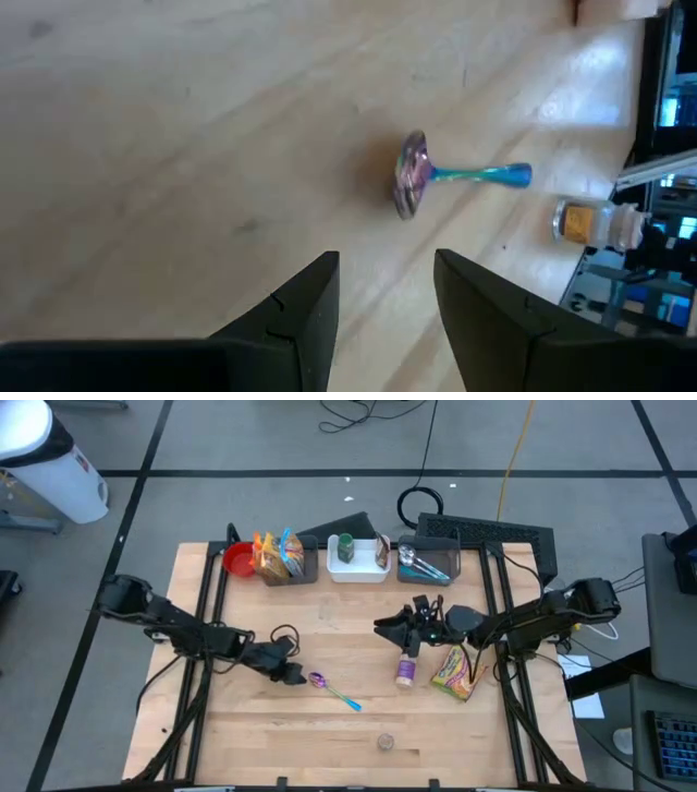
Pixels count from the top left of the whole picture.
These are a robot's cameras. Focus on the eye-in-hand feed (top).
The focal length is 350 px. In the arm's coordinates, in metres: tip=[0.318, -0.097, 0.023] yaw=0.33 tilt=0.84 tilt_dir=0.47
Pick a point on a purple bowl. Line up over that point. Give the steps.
Purple bowl: at (412, 180)
Spot straight below the gripper: (332, 243)
Error right in the image ≈ 0.032 m
Error up in the image ≈ 0.019 m
Image right, in the arm's axes = (cos(yaw), sin(yaw)) = (cos(0.33), sin(0.33)) = (0.946, 0.324)
Image up, in the arm's axes = (-sin(yaw), cos(yaw)) = (-0.324, 0.946)
Move = error right × image right + error up × image up = 0.032 × (0.946, 0.324) + 0.019 × (-0.324, 0.946) = (0.024, 0.028) m
New position = tip + move = (0.318, -0.097) + (0.024, 0.028) = (0.342, -0.069) m
Distance to move = √(0.024² + 0.028²) = 0.037 m
Lined up before the move (within 0.02 m)? 0.037 ≥ 0.02, so no
